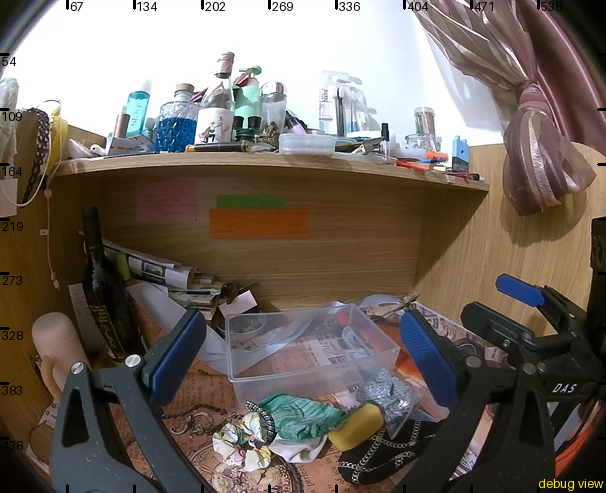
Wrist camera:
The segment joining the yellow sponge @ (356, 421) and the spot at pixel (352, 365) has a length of 9.9 cm.
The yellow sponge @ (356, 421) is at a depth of 19.8 cm.
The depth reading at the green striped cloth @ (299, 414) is 21.8 cm.
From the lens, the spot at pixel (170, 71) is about 35.8 cm away.
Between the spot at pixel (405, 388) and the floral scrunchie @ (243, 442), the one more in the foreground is the floral scrunchie @ (243, 442).
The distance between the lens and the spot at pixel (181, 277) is 33.6 cm.
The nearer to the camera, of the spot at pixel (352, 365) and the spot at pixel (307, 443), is the spot at pixel (307, 443).
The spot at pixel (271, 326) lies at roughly 42.9 cm from the camera.
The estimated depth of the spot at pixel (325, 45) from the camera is 42.1 cm.
